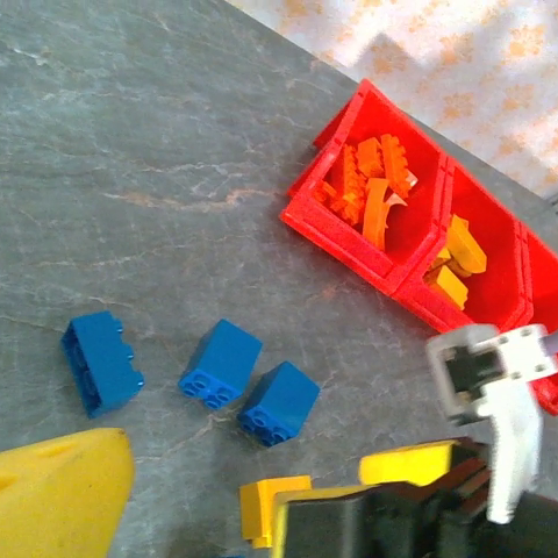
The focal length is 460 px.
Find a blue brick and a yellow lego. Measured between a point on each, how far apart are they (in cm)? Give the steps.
Blue brick: at (108, 383), depth ≈ 22.9 cm
Yellow lego: at (257, 494), depth ≈ 25.6 cm
Gap across the image ≈ 9.8 cm
Depth gap = 25.6 - 22.9 = 2.7 cm
Distance = sqrt(gap across the image^2 + depth gap^2) = sqrt(9.8^2 + 2.7^2) = 10.2 cm
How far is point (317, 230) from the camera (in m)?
0.376
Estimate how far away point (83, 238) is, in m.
0.286
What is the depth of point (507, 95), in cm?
69.5
